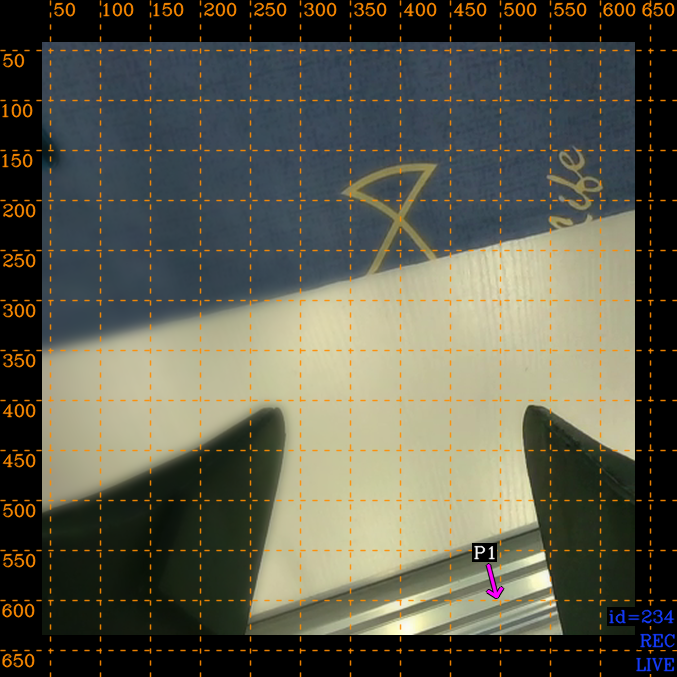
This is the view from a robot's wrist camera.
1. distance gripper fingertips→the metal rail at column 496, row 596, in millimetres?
301 millimeters
